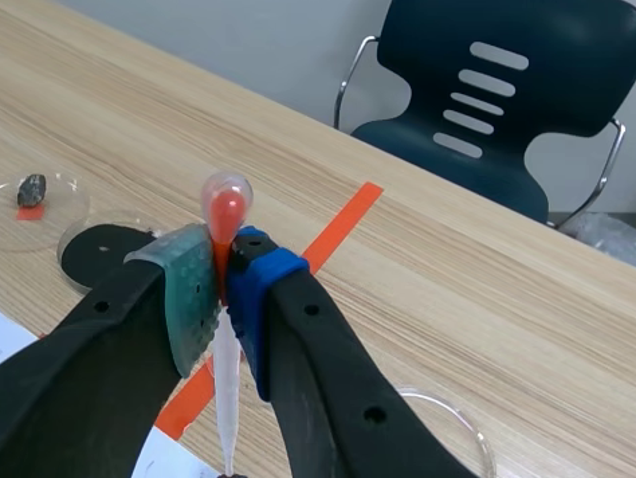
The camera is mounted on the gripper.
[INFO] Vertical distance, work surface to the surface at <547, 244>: 0 millimeters
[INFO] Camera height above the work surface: 324 millimeters
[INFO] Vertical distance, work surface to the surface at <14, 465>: 259 millimeters
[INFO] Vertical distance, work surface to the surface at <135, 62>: 0 millimeters
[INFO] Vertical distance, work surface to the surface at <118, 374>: 246 millimeters
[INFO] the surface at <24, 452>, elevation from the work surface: 258 millimeters
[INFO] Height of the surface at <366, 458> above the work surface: 267 millimeters
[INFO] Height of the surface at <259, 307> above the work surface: 245 millimeters
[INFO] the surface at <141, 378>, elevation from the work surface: 239 millimeters
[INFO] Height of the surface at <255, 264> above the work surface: 248 millimeters
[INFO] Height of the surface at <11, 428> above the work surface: 262 millimeters
